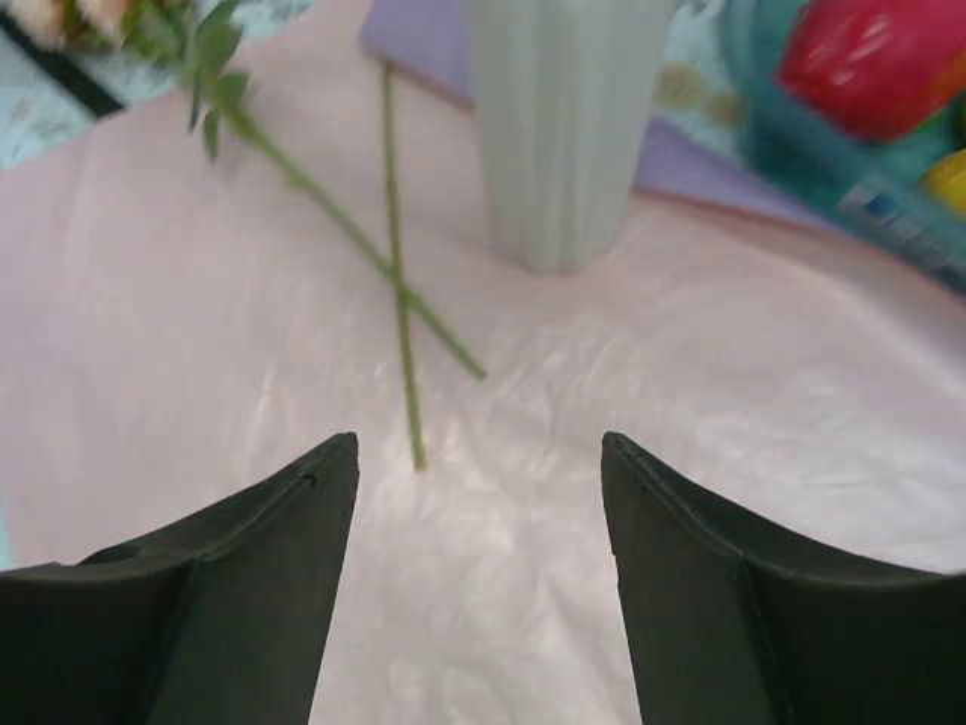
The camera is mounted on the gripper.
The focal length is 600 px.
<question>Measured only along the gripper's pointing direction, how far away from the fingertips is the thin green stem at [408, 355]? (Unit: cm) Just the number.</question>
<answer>15.2</answer>
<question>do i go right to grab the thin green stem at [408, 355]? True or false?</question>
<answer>False.</answer>
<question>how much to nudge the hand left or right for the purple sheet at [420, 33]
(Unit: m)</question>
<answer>left 0.042</answer>
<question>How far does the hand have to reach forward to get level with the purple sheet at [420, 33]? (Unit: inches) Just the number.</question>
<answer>13.5</answer>
